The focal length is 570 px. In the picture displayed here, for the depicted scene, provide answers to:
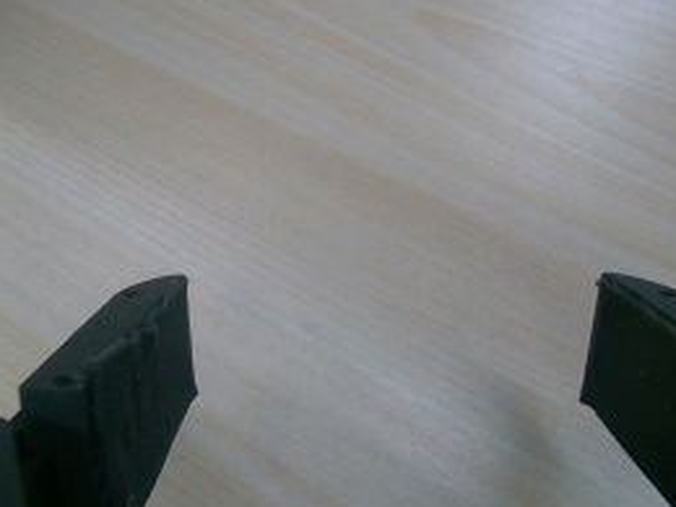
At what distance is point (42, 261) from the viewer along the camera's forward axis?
0.453ft

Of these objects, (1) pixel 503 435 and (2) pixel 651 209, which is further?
(2) pixel 651 209

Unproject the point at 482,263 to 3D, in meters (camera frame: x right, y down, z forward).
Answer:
(0.035, 0.003, 0.139)

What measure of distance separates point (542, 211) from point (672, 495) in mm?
84

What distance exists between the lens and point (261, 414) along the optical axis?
120mm

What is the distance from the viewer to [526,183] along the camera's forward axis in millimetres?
152

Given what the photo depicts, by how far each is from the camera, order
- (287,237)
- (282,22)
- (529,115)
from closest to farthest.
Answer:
(287,237)
(529,115)
(282,22)

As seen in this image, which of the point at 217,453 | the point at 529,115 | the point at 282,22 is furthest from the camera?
the point at 282,22

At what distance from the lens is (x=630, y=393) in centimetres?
8.5

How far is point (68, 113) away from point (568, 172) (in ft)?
0.465

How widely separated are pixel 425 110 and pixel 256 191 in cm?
5.5

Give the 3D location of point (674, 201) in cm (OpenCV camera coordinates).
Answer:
(8.9, -1.4, 14.9)

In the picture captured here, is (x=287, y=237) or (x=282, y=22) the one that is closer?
(x=287, y=237)

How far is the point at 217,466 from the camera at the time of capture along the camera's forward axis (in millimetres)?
114

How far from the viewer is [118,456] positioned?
0.226 ft

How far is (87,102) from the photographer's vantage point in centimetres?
16.5

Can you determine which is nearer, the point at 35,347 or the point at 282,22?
the point at 35,347

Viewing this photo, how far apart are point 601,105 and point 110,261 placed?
0.144 metres

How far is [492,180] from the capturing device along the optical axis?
5.98 inches

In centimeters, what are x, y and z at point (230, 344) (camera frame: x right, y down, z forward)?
(-2.4, 2.1, 12.7)

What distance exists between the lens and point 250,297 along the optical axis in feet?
0.438

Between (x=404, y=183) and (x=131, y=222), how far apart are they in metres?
0.071

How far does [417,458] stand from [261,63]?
0.404 feet
